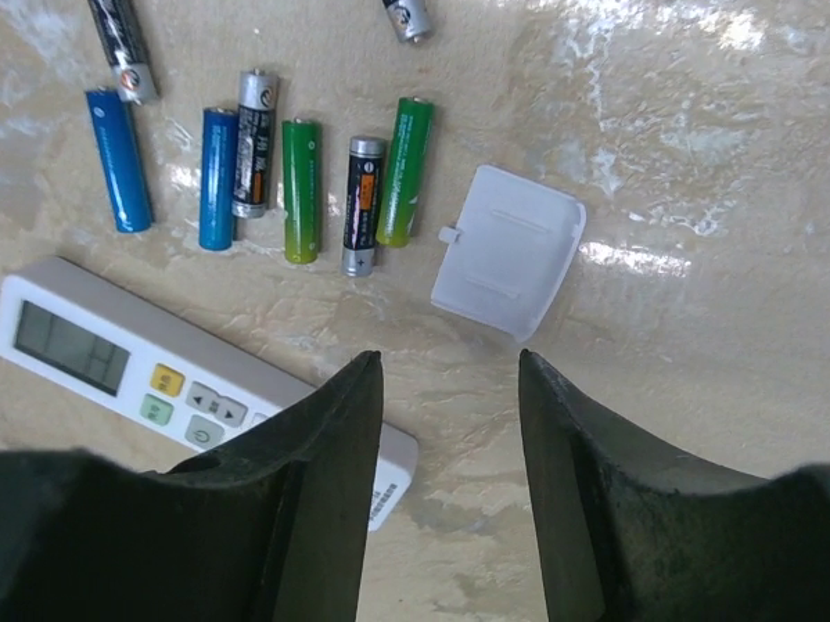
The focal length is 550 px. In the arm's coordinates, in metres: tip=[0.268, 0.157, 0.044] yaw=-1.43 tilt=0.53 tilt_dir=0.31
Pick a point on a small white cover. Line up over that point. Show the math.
Small white cover: at (513, 241)
Going straight down, the gripper lands at: (461, 315)
Error right in the image ≈ 0.017 m
Error up in the image ≈ 0.026 m
Image right, in the arm's axes = (cos(yaw), sin(yaw)) = (cos(-1.43), sin(-1.43)) = (0.140, -0.990)
Image up, in the arm's axes = (-sin(yaw), cos(yaw)) = (0.990, 0.140)
Move = error right * image right + error up * image up = 0.017 * (0.140, -0.990) + 0.026 * (0.990, 0.140) = (0.028, -0.013) m
Goal = tip + move = (0.268, 0.157) + (0.028, -0.013) = (0.296, 0.144) m
Length of the move = sqrt(0.028^2 + (-0.013)^2) = 0.031 m
Lined up to begin with (within 0.02 m)? 0.031 >= 0.02, so no
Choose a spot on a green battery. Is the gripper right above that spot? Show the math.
Green battery: at (405, 175)
Going straight down, the gripper lands at: (461, 315)
Error right in the image ≈ -0.014 m
Error up in the image ≈ 0.048 m
Image right, in the arm's axes = (cos(yaw), sin(yaw)) = (cos(-1.43), sin(-1.43)) = (0.140, -0.990)
Image up, in the arm's axes = (-sin(yaw), cos(yaw)) = (0.990, 0.140)
Move = error right * image right + error up * image up = -0.014 * (0.140, -0.990) + 0.048 * (0.990, 0.140) = (0.046, 0.021) m
Goal = tip + move = (0.268, 0.157) + (0.046, 0.021) = (0.314, 0.178) m
Length of the move = sqrt(0.046^2 + 0.021^2) = 0.051 m
Lined up (within 0.02 m)? 0.051 >= 0.02, so no
